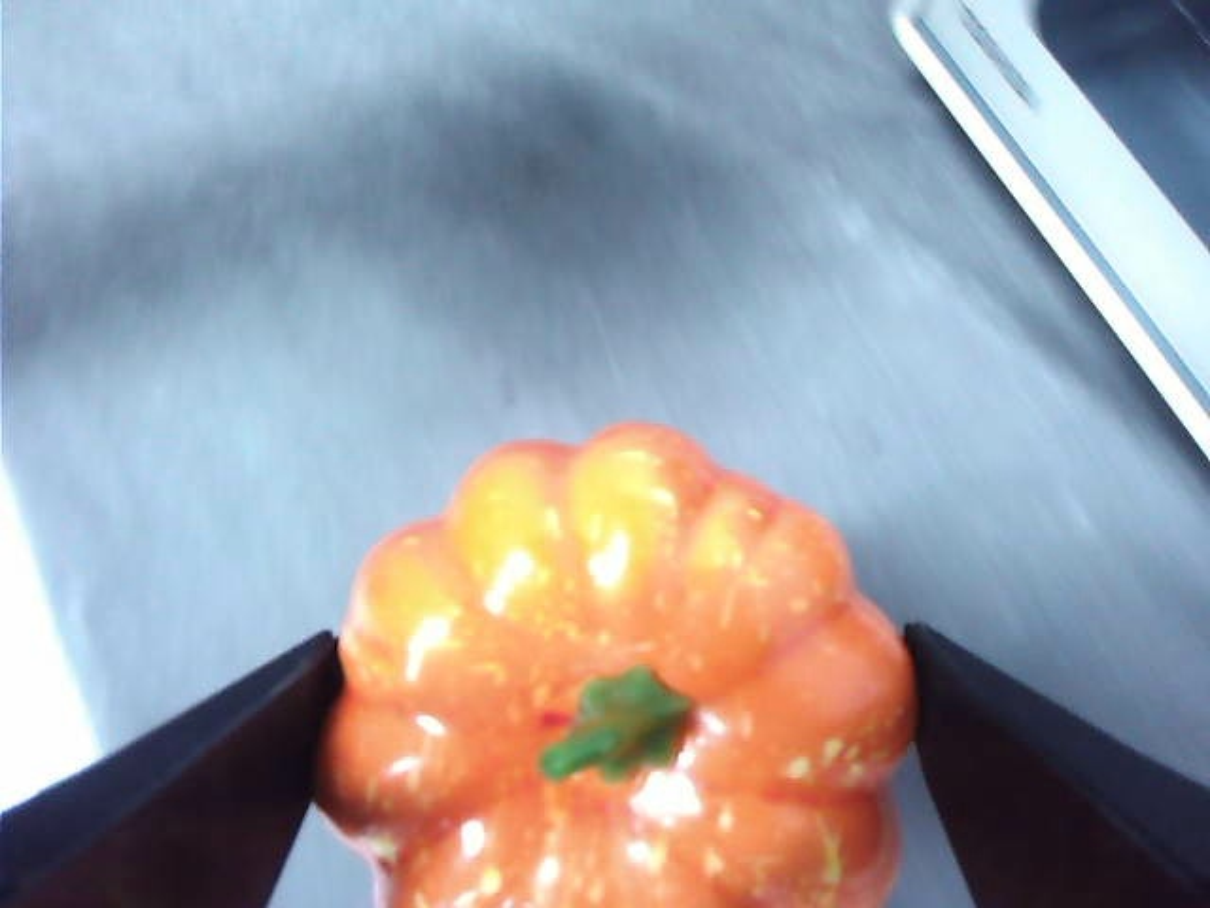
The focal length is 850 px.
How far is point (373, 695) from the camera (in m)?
0.104
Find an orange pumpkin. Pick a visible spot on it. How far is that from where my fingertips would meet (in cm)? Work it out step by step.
Where the fingertips would meet: pixel (626, 656), depth ≈ 12.3 cm
Orange pumpkin: pixel (628, 689), depth ≈ 9.7 cm
Ahead = object depth − fingertip depth = 9.7 − 12.3 = -2.6 cm
Right of the fingertips ≈ 0.0 cm
Down from the fingertips ≈ -0.3 cm
Total distance = √(ahead² + right² + down²) = √((-2.6)² + 0.0² + (-0.3)²) = 2.6 cm
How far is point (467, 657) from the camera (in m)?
0.099
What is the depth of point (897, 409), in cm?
27.8
